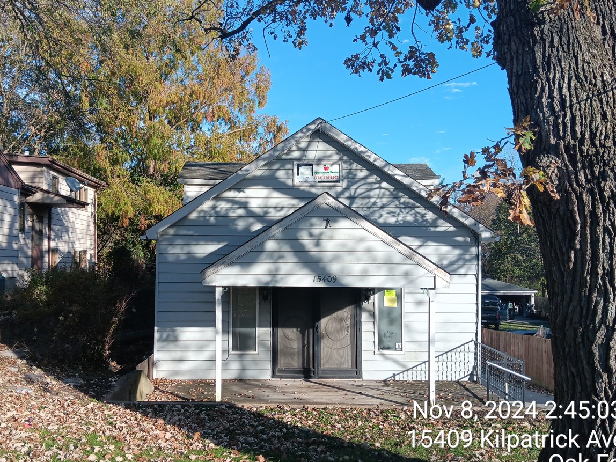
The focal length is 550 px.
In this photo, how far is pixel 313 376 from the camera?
479 inches

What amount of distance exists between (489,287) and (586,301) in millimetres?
33567

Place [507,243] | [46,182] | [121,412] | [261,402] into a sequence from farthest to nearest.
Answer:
[507,243] > [46,182] > [261,402] > [121,412]

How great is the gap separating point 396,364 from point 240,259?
15.1ft

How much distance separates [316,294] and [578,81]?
847cm

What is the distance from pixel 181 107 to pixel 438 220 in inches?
609

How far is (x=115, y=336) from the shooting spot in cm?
1300

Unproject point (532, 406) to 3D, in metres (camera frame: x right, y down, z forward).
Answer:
(3.68, 2.89, 9.21)

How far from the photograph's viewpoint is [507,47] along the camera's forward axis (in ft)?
16.2

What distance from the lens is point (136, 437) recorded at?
717 centimetres

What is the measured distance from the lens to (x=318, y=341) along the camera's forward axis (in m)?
12.3

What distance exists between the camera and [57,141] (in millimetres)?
28373

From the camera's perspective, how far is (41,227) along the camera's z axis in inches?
803

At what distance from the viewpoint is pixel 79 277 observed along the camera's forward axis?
11.7 meters

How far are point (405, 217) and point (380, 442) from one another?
6027 millimetres

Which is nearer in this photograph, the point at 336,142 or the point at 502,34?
the point at 502,34

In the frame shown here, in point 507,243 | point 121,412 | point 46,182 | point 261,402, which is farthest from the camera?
point 507,243

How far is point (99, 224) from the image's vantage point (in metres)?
27.7

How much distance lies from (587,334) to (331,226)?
6413 millimetres

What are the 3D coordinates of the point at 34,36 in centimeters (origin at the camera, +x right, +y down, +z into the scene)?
(-538, -382, 1067)

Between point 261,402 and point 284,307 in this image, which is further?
point 284,307

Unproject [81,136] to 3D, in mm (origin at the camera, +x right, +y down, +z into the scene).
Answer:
(-6203, -2603, 14905)

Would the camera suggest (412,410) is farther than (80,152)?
No
